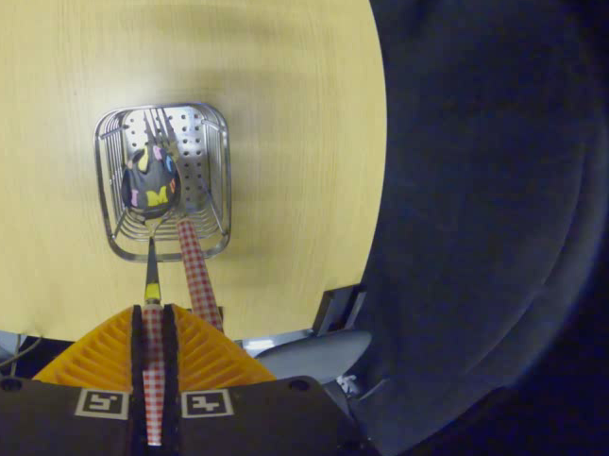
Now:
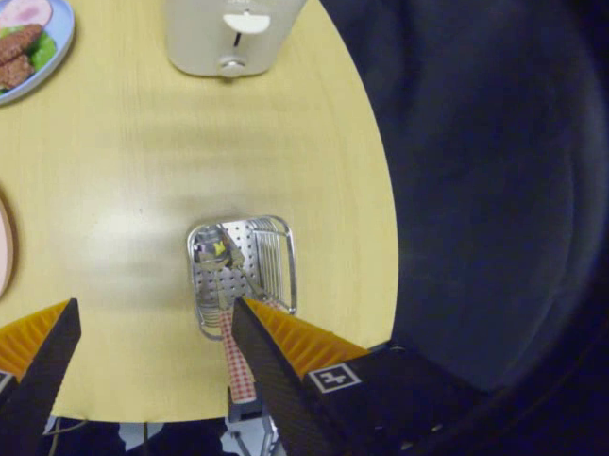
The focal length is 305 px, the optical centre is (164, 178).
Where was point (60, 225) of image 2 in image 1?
out of view
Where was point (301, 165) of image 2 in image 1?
[272, 52]
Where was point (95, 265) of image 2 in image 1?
[30, 156]
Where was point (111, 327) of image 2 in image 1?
[50, 224]
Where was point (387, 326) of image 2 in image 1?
[360, 262]
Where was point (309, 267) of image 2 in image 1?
[271, 172]
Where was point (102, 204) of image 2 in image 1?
[35, 91]
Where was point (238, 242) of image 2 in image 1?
[182, 133]
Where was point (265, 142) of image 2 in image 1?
[228, 21]
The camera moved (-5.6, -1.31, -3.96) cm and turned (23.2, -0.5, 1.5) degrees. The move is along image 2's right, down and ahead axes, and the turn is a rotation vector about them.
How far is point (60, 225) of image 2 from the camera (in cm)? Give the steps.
Same point in image 1: out of view, so can't triangulate
Depth ≈ 31.3 cm
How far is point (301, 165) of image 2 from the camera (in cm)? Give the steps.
Same point in image 1: (272, 52)
Lens distortion: too large to triangulate
Depth ≈ 32.9 cm
